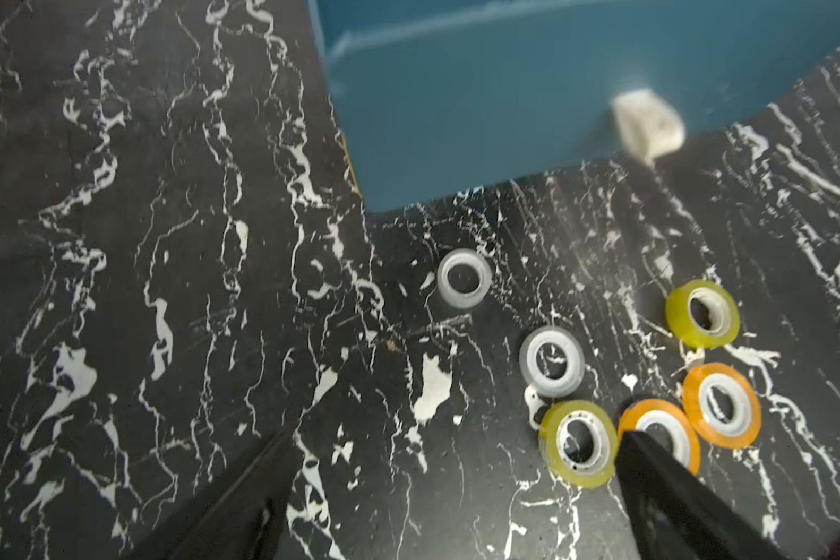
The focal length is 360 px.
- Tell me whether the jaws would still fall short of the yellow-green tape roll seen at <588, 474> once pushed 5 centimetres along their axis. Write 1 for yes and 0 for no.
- 1
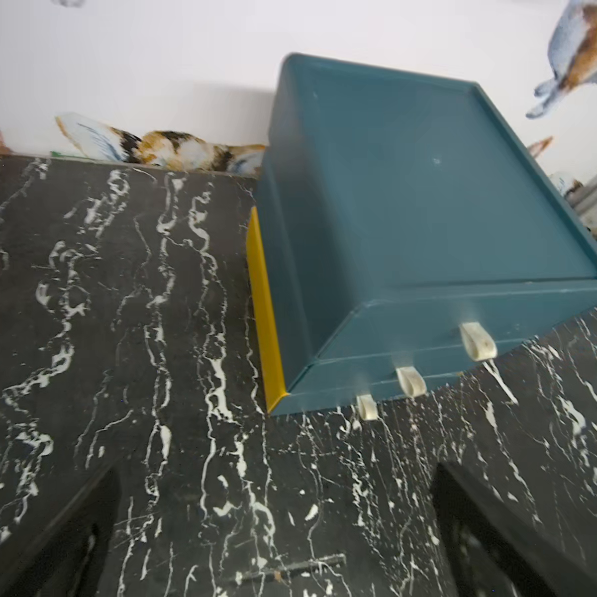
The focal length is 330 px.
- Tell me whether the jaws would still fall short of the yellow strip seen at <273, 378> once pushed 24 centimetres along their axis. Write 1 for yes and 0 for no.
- 0
